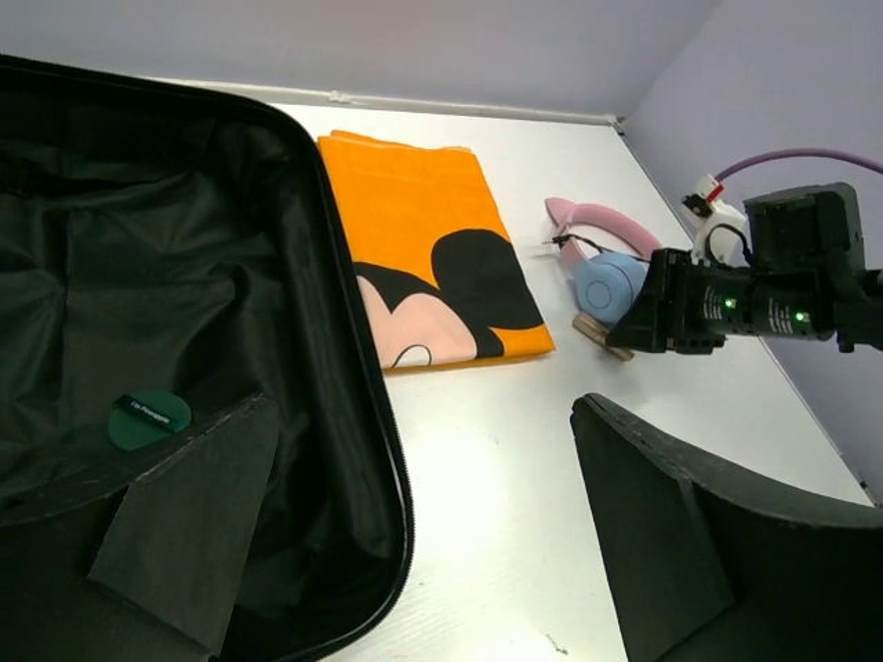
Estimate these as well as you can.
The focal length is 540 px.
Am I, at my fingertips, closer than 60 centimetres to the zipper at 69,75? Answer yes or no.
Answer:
Yes.
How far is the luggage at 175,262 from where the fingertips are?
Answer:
The gap is 382 millimetres.
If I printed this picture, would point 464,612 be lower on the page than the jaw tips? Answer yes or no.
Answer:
Yes.
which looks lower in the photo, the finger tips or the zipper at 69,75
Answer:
The finger tips are lower in the photo.
